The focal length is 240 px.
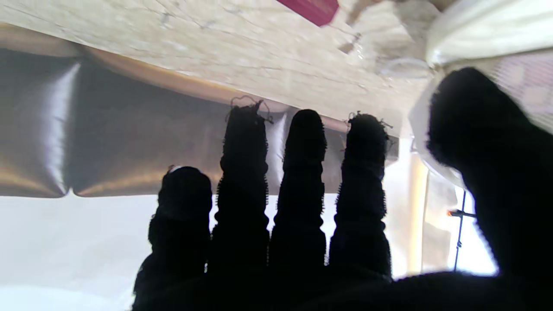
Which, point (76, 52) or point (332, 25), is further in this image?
point (76, 52)

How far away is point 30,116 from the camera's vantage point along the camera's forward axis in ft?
1.013

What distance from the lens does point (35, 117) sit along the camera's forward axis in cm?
31.2

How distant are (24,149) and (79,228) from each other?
0.125m

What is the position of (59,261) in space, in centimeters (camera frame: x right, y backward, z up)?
(-29.3, -31.3, -14.5)

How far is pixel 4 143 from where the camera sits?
292 mm

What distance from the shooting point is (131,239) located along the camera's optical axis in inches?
14.40

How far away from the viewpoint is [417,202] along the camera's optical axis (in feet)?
3.385

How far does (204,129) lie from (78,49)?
22.0cm

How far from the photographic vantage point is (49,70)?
0.326 meters

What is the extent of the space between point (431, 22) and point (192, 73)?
1.182 feet

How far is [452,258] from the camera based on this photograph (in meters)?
1.044

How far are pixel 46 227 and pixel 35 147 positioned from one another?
10.8 cm

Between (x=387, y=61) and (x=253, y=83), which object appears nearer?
(x=387, y=61)

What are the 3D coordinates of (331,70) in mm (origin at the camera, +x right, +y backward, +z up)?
(79, -337, 120)

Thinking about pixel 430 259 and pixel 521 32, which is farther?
pixel 430 259

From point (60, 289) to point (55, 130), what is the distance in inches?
8.48

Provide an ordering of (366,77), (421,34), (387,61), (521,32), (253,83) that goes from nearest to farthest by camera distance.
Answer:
(521,32), (421,34), (387,61), (366,77), (253,83)

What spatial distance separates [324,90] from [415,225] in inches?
34.48

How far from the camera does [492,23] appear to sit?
0.152 meters

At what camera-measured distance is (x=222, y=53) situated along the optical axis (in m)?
0.321

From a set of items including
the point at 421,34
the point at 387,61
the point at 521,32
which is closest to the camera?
the point at 521,32

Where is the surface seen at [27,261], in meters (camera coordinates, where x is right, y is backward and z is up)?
(-0.319, -0.294, -0.137)
